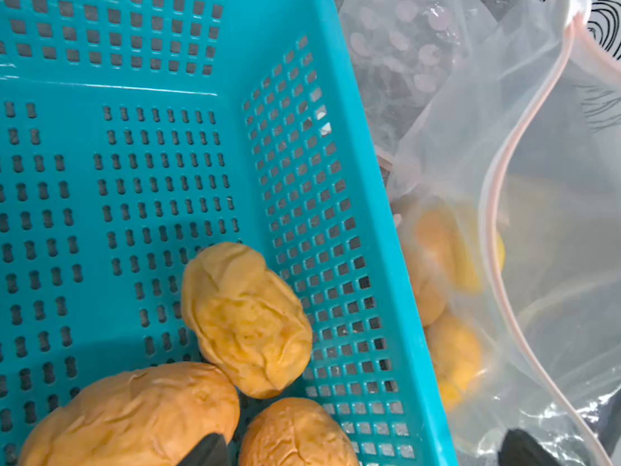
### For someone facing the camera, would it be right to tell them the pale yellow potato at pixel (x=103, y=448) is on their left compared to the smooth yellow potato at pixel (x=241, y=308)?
no

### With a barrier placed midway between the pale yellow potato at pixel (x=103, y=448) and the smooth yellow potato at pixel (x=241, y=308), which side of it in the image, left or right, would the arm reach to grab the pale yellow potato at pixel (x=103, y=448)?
left

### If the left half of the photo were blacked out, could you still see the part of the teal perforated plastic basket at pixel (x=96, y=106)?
no

